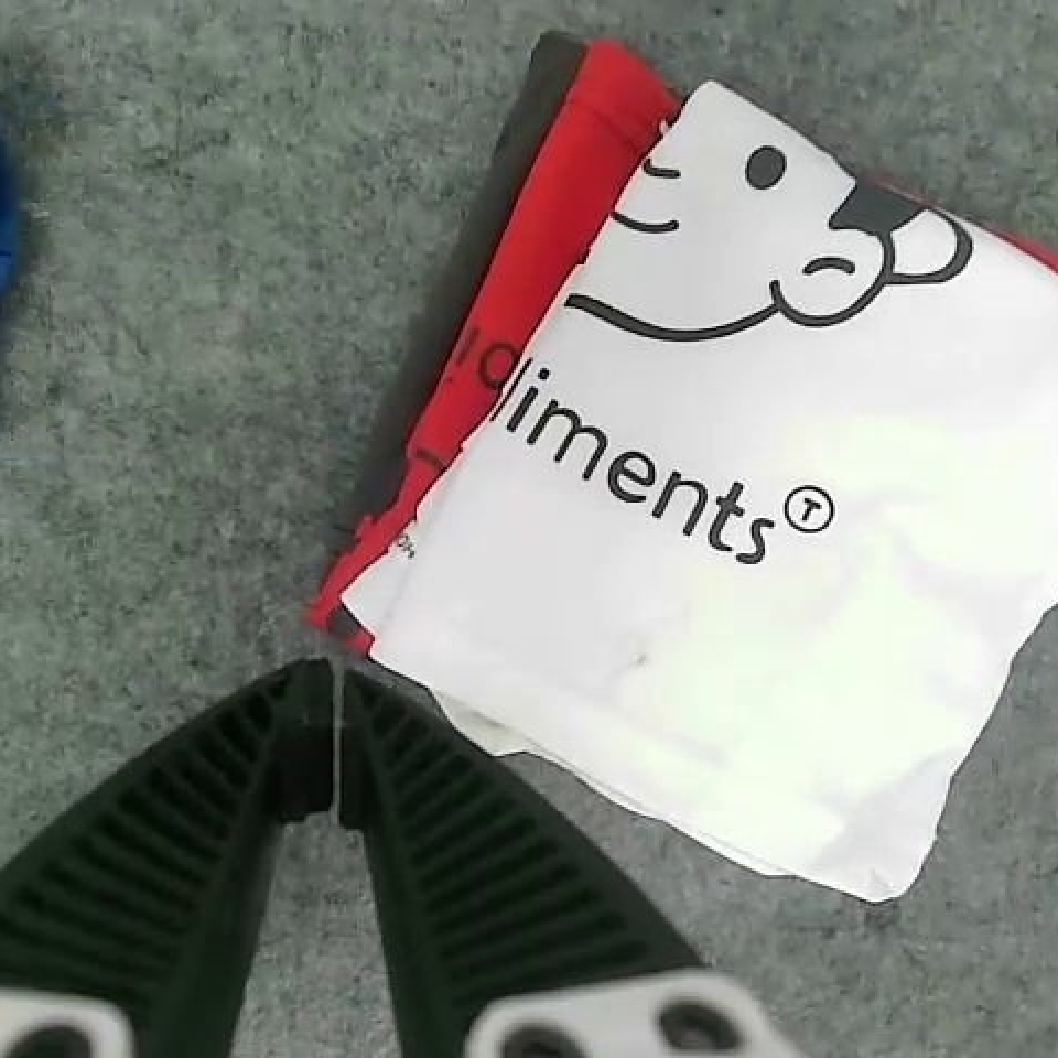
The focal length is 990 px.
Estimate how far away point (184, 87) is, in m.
0.263
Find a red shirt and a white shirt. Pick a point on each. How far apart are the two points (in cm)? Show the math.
Red shirt: pixel (558, 245), depth: about 25.4 cm
White shirt: pixel (735, 532), depth: about 24.6 cm
Difference in the image plane: about 8.4 cm
Depth difference = 25.4 - 24.6 = 0.8 cm
Total distance = sqrt(difference in the image plane^2 + depth difference^2) = sqrt(8.4^2 + 0.8^2) = 8.4 cm
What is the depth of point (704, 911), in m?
0.314
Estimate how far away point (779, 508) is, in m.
0.246
